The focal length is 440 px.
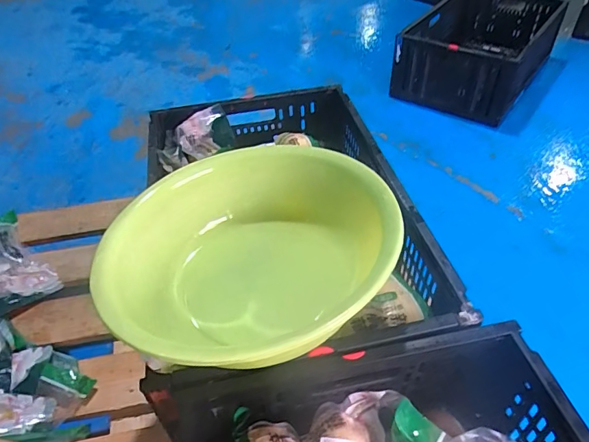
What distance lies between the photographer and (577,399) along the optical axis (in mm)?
836

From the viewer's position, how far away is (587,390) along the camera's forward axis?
854mm

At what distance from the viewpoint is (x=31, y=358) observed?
2.425ft

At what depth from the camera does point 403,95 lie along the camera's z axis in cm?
160.8

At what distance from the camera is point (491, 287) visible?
103.3cm

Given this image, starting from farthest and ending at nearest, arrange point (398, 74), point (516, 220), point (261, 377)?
point (398, 74) → point (516, 220) → point (261, 377)

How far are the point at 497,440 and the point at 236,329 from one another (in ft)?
1.093

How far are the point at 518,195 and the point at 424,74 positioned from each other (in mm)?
541

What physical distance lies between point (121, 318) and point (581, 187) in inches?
51.02

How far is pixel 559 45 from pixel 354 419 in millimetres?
2020

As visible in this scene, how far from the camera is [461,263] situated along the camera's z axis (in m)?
1.063

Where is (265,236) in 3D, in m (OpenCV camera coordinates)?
(-0.044, 0.023, 0.657)

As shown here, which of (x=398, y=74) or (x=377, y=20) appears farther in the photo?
(x=377, y=20)

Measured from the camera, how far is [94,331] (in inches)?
31.68

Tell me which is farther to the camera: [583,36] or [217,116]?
[583,36]

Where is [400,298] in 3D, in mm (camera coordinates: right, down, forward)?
(150, 109, 626)

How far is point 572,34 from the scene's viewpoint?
197.2 centimetres

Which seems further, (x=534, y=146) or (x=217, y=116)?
(x=534, y=146)

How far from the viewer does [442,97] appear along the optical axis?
1.536m

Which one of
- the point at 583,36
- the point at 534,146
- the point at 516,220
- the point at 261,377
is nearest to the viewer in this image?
the point at 261,377

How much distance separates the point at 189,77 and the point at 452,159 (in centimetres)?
116.9

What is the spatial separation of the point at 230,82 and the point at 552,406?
164.8 cm

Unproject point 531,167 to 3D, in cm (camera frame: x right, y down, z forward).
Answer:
(70.1, -15.7, 131.2)
